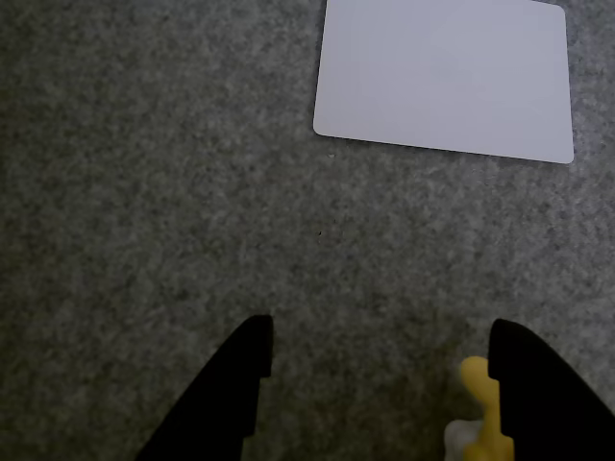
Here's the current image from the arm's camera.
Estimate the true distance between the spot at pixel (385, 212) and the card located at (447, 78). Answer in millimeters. 83
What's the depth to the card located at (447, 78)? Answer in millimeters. 130
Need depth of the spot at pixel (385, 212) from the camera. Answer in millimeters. 129
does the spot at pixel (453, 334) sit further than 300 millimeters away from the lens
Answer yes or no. no
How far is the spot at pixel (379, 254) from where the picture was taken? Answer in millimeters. 129
